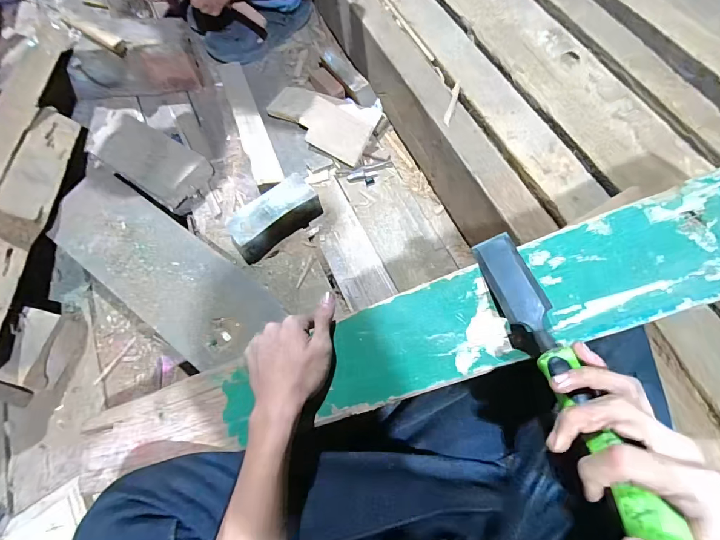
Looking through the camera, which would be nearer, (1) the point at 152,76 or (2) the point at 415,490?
(2) the point at 415,490

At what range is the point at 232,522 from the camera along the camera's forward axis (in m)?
0.330

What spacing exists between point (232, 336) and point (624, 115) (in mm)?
689

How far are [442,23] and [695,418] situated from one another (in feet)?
2.386

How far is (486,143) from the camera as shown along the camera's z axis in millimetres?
593

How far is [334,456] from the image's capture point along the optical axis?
0.412 metres

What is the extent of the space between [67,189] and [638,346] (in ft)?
2.950

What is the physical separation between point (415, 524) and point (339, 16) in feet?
3.110

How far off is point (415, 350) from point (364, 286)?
284 mm

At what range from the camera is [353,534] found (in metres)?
0.380

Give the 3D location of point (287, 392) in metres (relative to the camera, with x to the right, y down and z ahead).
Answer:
(-0.069, 0.117, 0.369)

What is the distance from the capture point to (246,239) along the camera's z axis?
65.5cm

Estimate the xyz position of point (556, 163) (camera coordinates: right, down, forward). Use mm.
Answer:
(289, -156, 554)

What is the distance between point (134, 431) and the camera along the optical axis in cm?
49.2

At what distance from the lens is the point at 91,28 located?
779mm

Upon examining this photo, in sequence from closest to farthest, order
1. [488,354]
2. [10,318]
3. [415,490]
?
[488,354]
[415,490]
[10,318]

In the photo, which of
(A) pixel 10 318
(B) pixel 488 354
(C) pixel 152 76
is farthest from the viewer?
(C) pixel 152 76

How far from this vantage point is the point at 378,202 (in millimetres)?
708

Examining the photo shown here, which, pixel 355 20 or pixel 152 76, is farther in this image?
pixel 152 76

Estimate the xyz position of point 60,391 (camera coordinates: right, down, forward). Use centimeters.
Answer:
(-48.3, 19.7, 62.6)

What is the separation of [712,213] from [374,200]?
1.595 feet

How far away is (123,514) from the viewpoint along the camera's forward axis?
1.169ft
